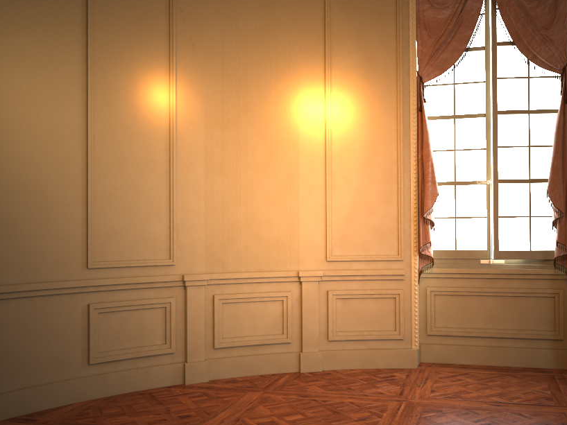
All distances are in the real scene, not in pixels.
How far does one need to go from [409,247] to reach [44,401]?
10.4 ft

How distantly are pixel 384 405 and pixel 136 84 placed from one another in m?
3.09

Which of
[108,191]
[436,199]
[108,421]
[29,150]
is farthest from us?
[436,199]

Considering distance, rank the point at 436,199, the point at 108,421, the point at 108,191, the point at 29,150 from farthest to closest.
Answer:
1. the point at 436,199
2. the point at 108,191
3. the point at 29,150
4. the point at 108,421

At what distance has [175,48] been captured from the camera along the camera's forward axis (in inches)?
202

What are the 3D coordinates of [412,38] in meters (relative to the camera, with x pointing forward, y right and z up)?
(5.54, 1.17, 1.58)

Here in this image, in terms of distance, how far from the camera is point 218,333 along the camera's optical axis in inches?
204

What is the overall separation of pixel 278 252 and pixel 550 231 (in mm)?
2430

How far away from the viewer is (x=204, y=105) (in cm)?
523

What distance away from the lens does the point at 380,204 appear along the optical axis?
552 centimetres

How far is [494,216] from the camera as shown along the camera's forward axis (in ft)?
17.7

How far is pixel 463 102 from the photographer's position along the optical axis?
18.5ft

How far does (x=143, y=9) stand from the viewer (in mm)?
5006

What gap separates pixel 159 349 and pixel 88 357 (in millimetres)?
552

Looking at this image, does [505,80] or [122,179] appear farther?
[505,80]

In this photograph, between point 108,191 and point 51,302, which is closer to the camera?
point 51,302

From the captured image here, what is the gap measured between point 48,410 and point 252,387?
1.48m

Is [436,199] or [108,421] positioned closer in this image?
[108,421]

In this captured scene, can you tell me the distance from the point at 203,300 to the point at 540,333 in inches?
118

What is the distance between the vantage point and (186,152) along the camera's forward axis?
16.9 feet

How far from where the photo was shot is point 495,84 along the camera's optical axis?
544 centimetres

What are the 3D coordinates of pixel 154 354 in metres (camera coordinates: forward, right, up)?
(4.94, -1.02, -1.13)

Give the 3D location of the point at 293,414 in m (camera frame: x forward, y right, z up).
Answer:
(4.13, 0.07, -1.36)
